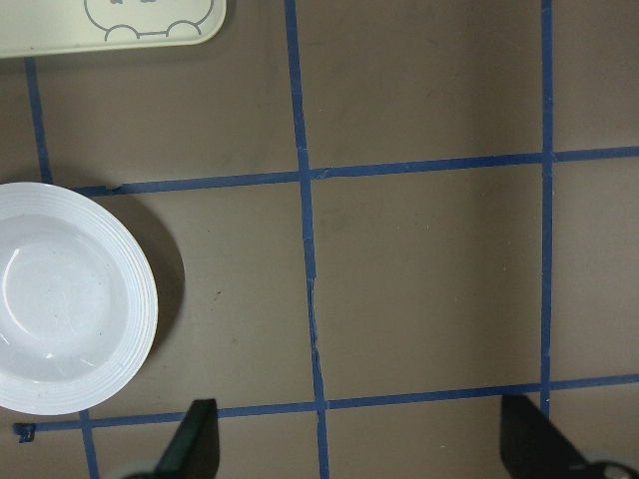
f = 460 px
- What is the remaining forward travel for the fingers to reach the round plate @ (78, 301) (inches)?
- 11.7 in.
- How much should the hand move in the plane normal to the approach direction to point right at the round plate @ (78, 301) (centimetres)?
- Left by 25.4 cm, then down by 3.1 cm.
